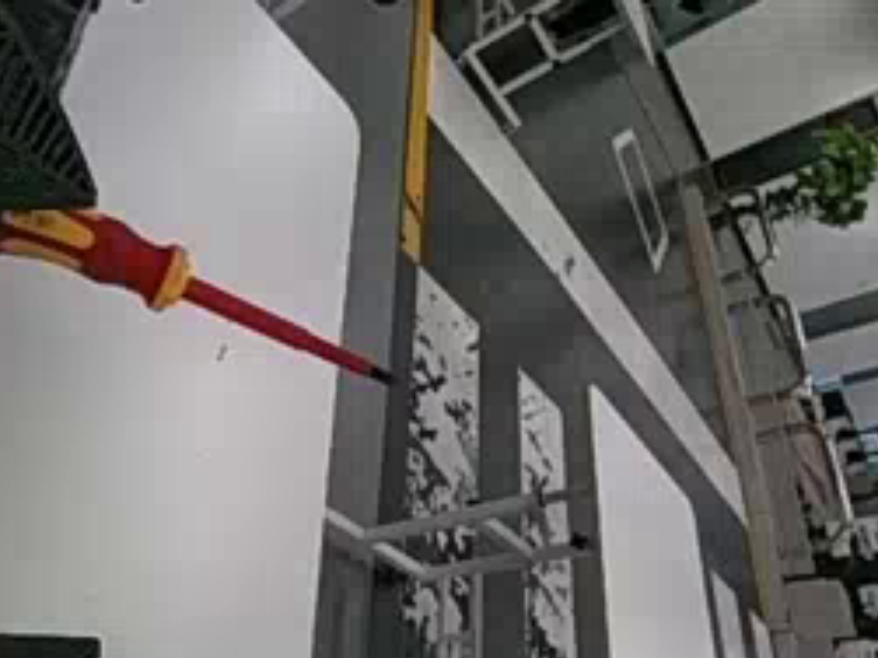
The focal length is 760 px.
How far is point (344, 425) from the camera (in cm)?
201.9
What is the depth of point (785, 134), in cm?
839.2
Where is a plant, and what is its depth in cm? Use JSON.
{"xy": [823, 197], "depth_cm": 757.1}
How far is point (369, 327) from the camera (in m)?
2.260
